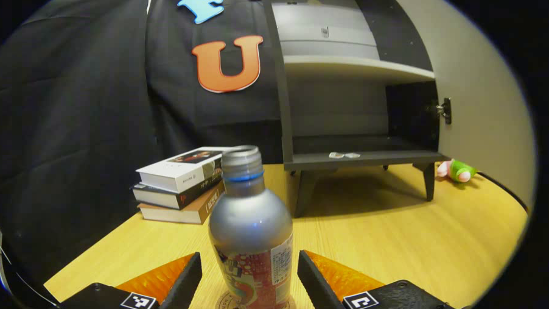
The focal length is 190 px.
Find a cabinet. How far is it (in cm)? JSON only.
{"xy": [353, 102], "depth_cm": 47.2}
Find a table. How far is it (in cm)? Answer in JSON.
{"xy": [413, 236], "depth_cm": 24.0}
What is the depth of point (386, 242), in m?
0.25
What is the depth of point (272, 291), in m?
0.13
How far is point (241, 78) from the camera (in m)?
0.68
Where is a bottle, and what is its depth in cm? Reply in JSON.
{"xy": [250, 236], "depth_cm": 11.2}
